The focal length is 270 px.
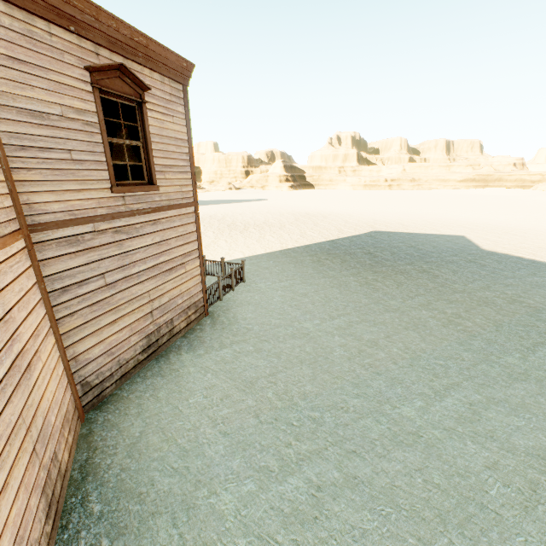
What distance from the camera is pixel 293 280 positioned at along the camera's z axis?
1229cm

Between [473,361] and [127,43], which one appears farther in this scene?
[473,361]

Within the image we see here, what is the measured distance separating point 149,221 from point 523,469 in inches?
329

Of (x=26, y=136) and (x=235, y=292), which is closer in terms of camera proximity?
(x=26, y=136)

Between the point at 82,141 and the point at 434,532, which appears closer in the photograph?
the point at 434,532

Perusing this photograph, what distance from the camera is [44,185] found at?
4281mm

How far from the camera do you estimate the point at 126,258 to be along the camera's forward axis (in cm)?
589

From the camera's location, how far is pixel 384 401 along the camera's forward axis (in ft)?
18.6

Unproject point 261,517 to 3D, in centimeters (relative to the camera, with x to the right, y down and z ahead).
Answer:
(-16, 335, 374)

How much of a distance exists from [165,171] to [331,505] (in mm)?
7306

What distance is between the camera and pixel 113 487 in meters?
4.11

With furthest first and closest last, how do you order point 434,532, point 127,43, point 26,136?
point 127,43, point 26,136, point 434,532

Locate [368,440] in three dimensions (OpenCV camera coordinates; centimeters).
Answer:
(168, 296, 482)

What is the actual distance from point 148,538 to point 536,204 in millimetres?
61533

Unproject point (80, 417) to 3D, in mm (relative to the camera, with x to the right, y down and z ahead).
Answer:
(-3617, 2719, 5133)

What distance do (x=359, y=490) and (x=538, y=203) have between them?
61.2 meters

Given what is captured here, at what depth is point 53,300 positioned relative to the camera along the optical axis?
180 inches

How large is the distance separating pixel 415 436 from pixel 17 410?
5922 mm

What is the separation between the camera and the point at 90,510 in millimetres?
3828

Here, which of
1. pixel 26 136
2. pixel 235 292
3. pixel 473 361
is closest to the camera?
pixel 26 136

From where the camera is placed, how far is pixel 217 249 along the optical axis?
690 inches

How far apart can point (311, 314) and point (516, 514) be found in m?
6.15

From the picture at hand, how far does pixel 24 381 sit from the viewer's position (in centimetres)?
338
